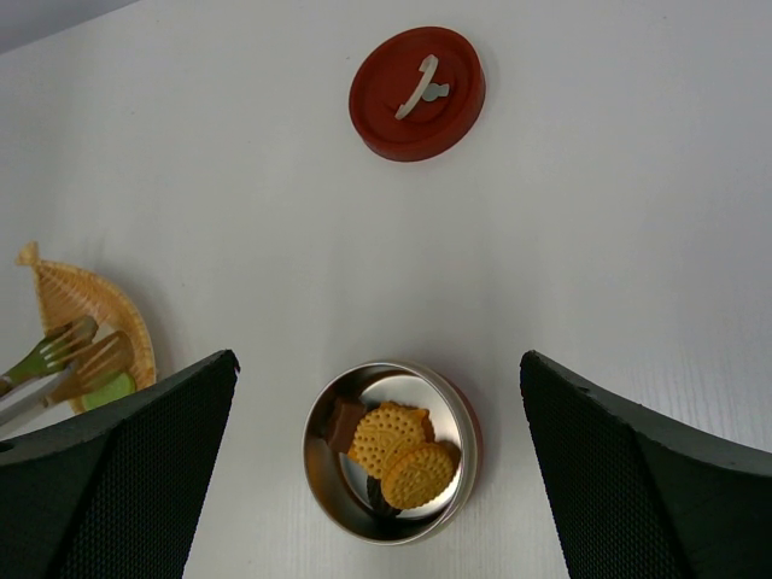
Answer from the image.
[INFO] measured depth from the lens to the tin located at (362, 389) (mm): 343
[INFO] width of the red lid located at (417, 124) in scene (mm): 112
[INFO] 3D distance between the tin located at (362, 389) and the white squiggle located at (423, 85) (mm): 232
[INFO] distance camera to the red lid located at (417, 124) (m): 0.377
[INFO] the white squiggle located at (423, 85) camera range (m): 0.357
